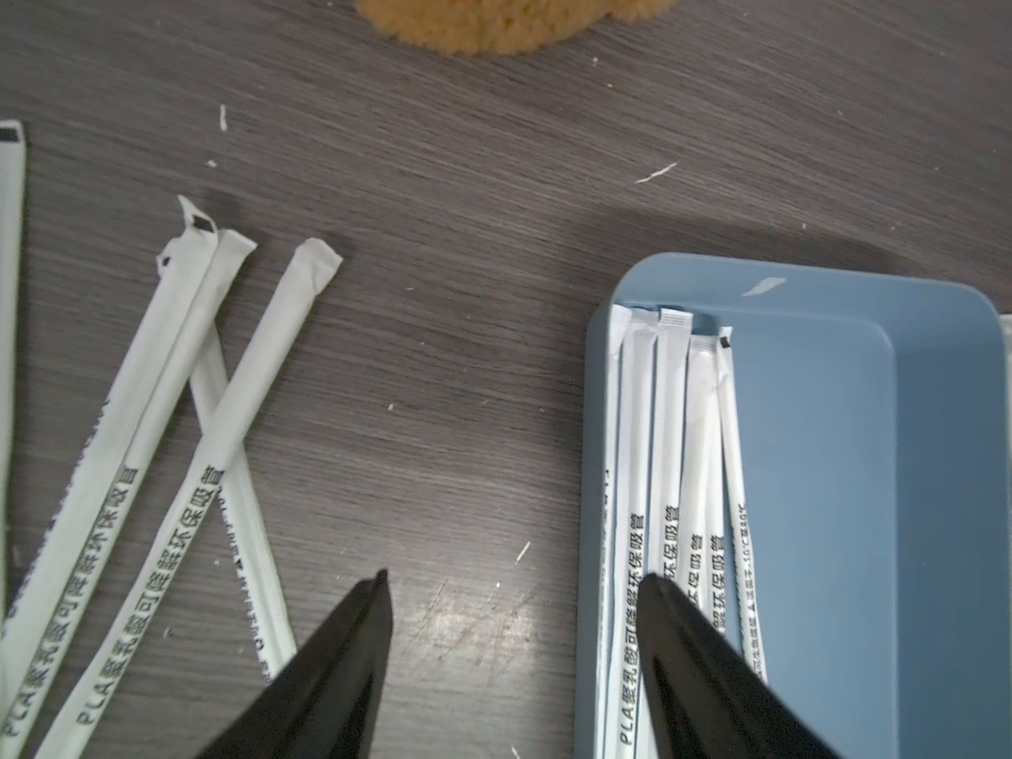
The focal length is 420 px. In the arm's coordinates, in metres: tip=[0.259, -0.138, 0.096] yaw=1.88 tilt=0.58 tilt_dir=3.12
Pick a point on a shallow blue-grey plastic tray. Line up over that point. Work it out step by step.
Shallow blue-grey plastic tray: pixel (868, 357)
Spot straight below the gripper: (460, 513)
Gap right in the picture ≈ 0.206 m
Gap up in the picture ≈ 0.064 m
Picture right, in the arm's axes = (cos(yaw), sin(yaw)) = (cos(1.88), sin(1.88)) = (-0.304, 0.953)
Picture up, in the arm's axes = (-sin(yaw), cos(yaw)) = (-0.953, -0.304)
Move = gap right × picture right + gap up × picture up = 0.206 × (-0.304, 0.953) + 0.064 × (-0.953, -0.304) = (-0.124, 0.177) m
Goal = tip + move = (0.259, -0.138) + (-0.124, 0.177) = (0.135, 0.039) m
Length of the move = √((-0.124)² + 0.177²) = 0.216 m
Lined up to begin with (within 0.02 m)? 0.216 ≥ 0.02, so no
